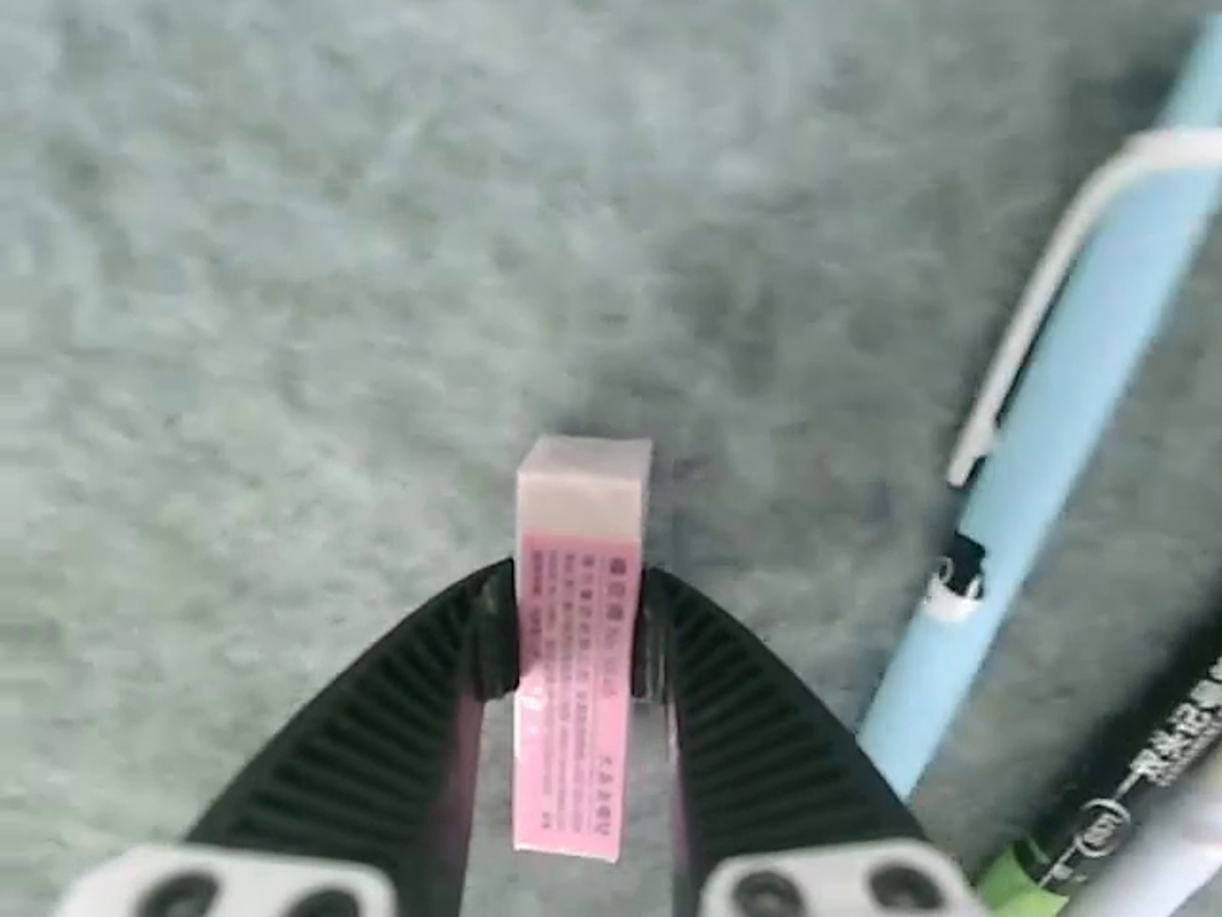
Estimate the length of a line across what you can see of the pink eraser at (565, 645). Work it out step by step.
Actual size ≈ 1.5 cm
Endpoints: (520, 642), (631, 650)
Size in the image = √((631 − 520)² + (650 − 642)²) = 111 px
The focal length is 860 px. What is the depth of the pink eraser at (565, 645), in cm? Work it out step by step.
Distance = focal length × actual size ÷ size in the image = 860 × 1.5 ÷ 111 = 11.6 cm
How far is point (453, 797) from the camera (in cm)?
9.1
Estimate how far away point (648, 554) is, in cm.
13.2
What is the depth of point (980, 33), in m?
0.10
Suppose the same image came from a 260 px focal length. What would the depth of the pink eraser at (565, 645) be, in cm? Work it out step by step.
Distance = focal length × actual size ÷ size in the image = 260 × 1.5 ÷ 111 = 3.5 cm
